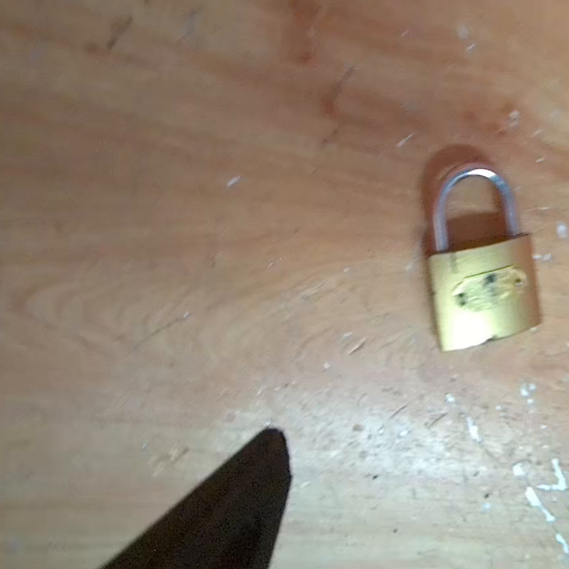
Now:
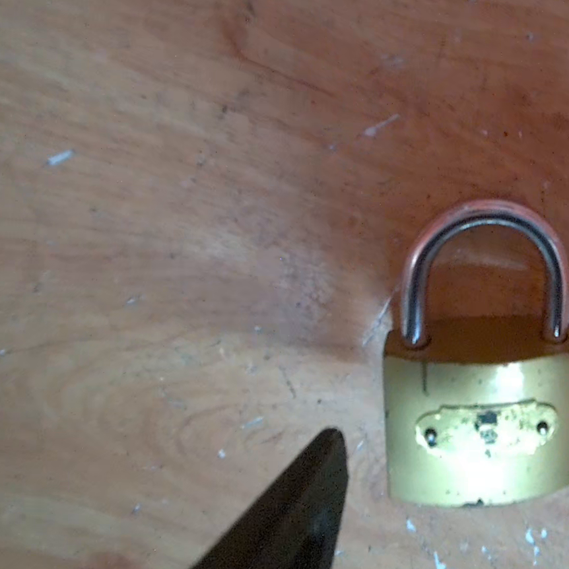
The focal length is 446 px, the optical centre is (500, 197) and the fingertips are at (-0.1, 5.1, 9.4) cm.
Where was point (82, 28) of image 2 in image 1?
[250, 110]
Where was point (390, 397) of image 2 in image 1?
[435, 283]
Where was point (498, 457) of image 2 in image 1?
[498, 304]
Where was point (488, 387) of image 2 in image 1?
[487, 259]
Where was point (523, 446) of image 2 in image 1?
[511, 294]
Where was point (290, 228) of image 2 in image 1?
[363, 203]
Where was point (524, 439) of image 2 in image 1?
[510, 290]
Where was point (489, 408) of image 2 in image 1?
[490, 272]
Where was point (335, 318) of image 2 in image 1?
[391, 255]
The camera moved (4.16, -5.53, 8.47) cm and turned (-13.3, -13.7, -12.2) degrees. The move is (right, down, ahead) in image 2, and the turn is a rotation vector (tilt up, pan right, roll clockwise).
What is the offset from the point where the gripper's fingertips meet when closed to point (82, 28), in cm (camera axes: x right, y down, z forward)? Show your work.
Same point in image 1: (250, 110)
Lens distortion: small
With the camera's turn undone = (250, 110) rotated by (13.3, 13.7, 12.2) degrees = (394, -31)
Disparity in x = 394 - 82 = 312 px
Pixels from centre = 394 - 500 = -106 px
Depth = (focal length * move right - pixels from centre * move ahead) / disparity = (446 * 4.16 - (-106) * 8.47) / 312 = (1855.36 - (-897.82)) / 312 = 2753.18 / 312 = 8.8 cm
Right of the camera ≈ -8.4 cm
Down from the camera ≈ -3.1 cm
From the fingertips = (right, down, depth) - fingertips = (-8.4, -3.1, 8.8) - (-0.1, 5.1, 9.4) = (-8.3, -8.2, -0.6) cm
Between the fingers? no
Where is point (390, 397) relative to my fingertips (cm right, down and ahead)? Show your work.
Same point in image 1: (435, 283)
Lens distortion: small
With the camera's turn undone = (435, 283) rotated by (13.3, 13.7, 12.2) degrees = (537, 174)
Disparity in y = 174 - 397 = -223 px
Pixels from centre = 174 - 197 = -23 px
Depth = (focal length * move down - pixels from centre * move ahead) / disparity = (446 * (-5.53) - (-23) * 8.47) / (-223) = (-2466.38 - (-194.81)) / (-223) = -2271.57 / (-223) = 10.2 cm
Right of the camera ≈ -2.5 cm
Down from the camera ≈ 4.3 cm
From the fingertips = (right, down, depth) - fingertips = (-2.5, 4.3, 10.2) - (-0.1, 5.1, 9.4) = (-2.4, -0.8, 0.8) cm
Between the fingers? maybe
